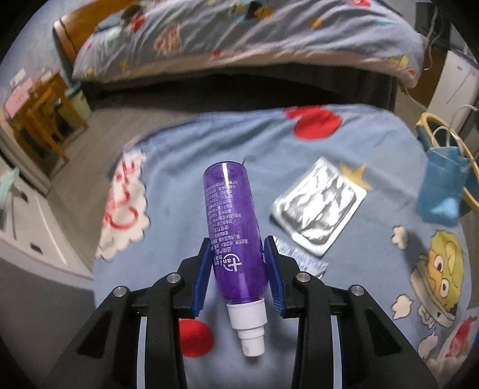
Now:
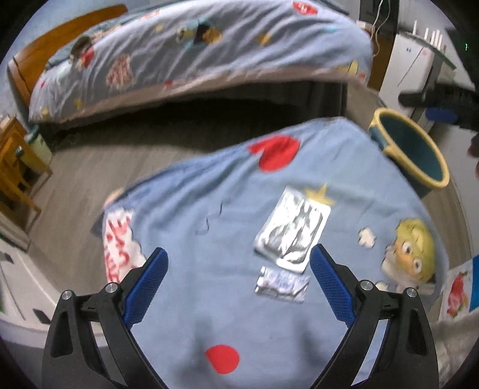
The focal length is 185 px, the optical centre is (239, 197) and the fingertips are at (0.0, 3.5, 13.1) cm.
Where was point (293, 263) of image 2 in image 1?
[312, 242]
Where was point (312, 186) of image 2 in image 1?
[349, 164]
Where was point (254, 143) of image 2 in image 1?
[293, 110]
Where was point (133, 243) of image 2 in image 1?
[139, 184]
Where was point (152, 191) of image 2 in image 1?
[174, 136]
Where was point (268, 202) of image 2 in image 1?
[297, 169]
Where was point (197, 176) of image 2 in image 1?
[225, 129]
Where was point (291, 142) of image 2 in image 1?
[333, 117]
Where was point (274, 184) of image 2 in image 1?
[307, 152]
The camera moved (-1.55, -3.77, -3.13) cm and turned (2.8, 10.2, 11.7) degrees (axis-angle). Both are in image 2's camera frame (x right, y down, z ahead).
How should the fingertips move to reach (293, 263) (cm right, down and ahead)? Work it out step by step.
Same point in image 1: (312, 242)
Lens distortion: too large to triangulate
Depth by eye: about 19.6 cm
Right of the camera: about 6.2 cm
Down from the camera: about 7.5 cm
Offset = (right, down, depth) - fingertips = (6.2, 7.5, 19.6) - (0.0, 3.5, 13.1) = (6.2, 4.0, 6.5) cm
Is that point where the fingertips would close? no
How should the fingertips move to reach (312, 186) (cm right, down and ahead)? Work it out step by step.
Same point in image 1: (349, 164)
Lens distortion: too large to triangulate
Depth by eye: about 24.9 cm
Right of the camera: about 10.4 cm
Down from the camera: about -1.6 cm
Offset = (right, down, depth) - fingertips = (10.4, -1.6, 24.9) - (0.0, 3.5, 13.1) = (10.4, -5.1, 11.8) cm
Is that point where the fingertips would close? no
